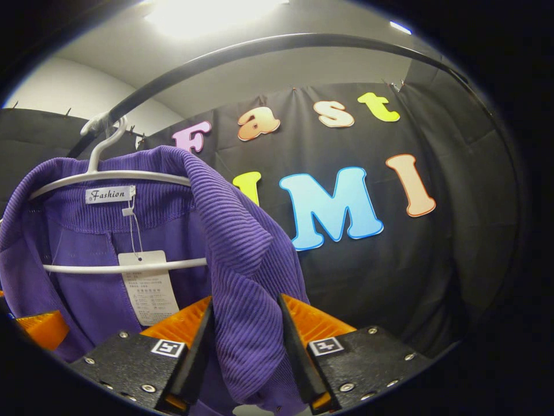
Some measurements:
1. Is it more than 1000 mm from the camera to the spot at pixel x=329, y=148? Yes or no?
no
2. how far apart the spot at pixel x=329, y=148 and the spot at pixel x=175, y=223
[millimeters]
Best guess: 733 mm.
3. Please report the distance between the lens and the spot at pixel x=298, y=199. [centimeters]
Roughly 68.6 cm from the viewpoint.
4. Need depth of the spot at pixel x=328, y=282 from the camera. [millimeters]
That's 566 mm.
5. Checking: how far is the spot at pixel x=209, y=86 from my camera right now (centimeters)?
I'd estimate 190.4 cm.
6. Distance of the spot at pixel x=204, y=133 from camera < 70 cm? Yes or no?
no
